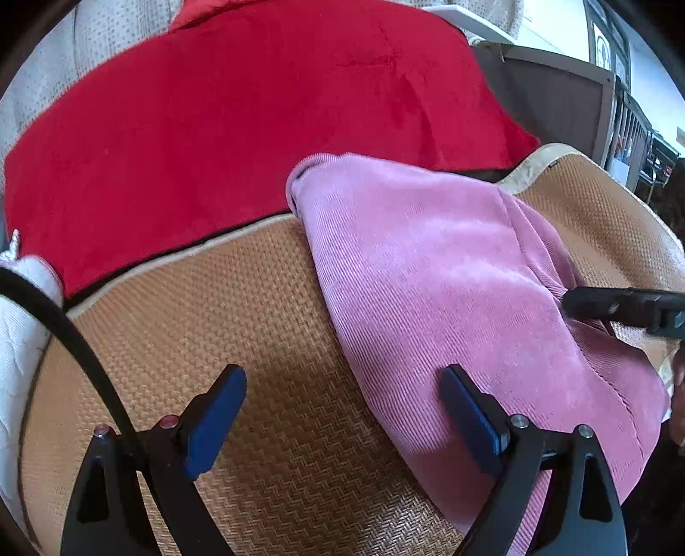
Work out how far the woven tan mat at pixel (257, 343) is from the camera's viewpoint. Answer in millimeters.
231mm
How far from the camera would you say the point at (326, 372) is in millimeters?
207mm
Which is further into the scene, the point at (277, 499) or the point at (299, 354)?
The point at (299, 354)
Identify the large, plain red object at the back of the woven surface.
It looks like a red cushion or pillow.
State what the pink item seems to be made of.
Soft, ribbed fabric
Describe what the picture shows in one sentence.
Black grippers with blue pads are near a pink ribbed cloth lying on a tan woven surface, with a large red cushion behind it.
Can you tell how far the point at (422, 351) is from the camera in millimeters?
124mm
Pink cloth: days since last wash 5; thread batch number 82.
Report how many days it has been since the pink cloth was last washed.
It has been 5 days since the pink cloth was last washed.
